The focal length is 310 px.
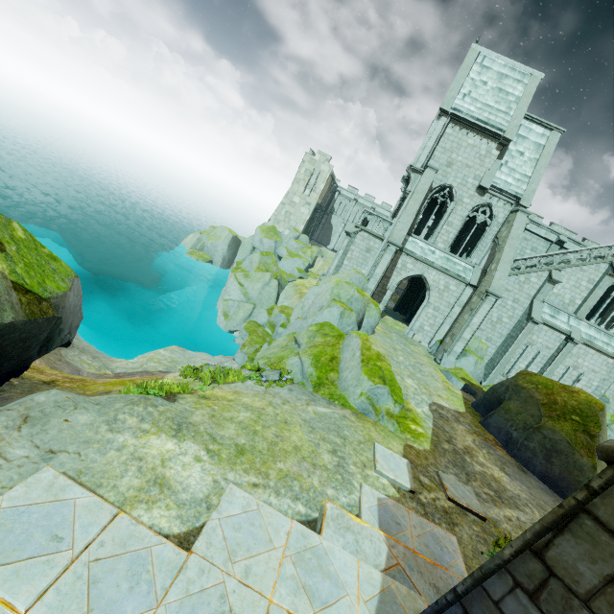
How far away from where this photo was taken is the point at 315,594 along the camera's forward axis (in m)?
4.02

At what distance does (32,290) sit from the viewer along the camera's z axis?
215 inches

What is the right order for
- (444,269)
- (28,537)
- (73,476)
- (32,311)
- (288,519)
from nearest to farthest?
(28,537), (73,476), (288,519), (32,311), (444,269)

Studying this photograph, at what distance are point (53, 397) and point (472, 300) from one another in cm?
2234

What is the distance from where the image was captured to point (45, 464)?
4145 millimetres

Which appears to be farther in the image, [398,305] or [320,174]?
[320,174]

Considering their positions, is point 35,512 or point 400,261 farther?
point 400,261

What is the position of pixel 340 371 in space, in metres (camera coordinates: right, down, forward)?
(1.24, 2.43, 11.51)

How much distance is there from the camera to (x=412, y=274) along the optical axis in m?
23.9

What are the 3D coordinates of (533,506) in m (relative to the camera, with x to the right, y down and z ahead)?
(7.08, 6.21, 9.58)

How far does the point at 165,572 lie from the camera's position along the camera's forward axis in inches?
141

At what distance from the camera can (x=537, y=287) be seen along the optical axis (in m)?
23.8

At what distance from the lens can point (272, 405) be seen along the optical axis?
7.93 m

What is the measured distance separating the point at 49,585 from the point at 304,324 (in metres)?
13.5

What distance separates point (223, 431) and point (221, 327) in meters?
23.0

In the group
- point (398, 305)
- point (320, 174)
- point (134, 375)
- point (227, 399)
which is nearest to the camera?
point (227, 399)

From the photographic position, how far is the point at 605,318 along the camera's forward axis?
1006 inches

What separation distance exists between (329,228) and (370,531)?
5850 cm

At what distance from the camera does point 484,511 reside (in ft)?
24.8

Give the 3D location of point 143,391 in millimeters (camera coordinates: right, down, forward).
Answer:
(-3301, 1713, 6195)

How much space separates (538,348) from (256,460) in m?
25.8

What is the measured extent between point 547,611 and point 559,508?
0.94 meters

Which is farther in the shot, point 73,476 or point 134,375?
point 134,375
